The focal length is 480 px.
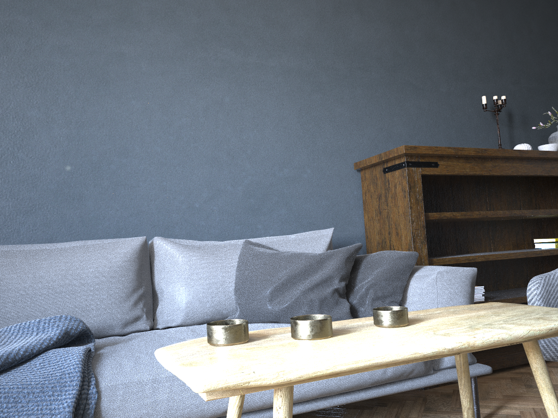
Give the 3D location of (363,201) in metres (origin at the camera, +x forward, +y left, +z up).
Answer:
(2.72, -0.48, 0.09)

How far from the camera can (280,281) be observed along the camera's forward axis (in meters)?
1.82

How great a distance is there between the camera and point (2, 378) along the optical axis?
125 centimetres

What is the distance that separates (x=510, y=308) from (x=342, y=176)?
1.77 meters

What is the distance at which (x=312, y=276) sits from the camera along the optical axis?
1.83 metres

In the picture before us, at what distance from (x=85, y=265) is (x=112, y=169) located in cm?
58

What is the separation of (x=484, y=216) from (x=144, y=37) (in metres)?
1.97

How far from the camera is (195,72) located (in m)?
2.43

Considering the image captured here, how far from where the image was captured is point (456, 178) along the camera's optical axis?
2986 millimetres

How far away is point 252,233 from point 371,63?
4.16ft

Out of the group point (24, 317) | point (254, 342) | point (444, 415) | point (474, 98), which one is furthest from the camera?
point (474, 98)

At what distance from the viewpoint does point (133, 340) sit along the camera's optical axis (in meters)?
1.68

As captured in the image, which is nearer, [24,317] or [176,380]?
[176,380]

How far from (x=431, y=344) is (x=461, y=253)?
7.90 feet

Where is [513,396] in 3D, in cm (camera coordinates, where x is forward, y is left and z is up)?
(212, -103, -79)

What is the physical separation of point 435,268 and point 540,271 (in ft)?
5.61

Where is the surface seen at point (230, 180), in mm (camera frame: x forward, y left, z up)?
(2452, 247, 182)

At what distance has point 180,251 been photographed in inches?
77.4

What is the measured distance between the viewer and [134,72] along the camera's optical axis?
2.31 m

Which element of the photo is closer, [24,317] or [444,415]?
[24,317]

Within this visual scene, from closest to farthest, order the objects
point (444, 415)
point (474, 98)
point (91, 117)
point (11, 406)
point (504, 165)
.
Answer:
1. point (11, 406)
2. point (444, 415)
3. point (91, 117)
4. point (504, 165)
5. point (474, 98)

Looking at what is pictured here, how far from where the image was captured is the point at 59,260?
1790 mm
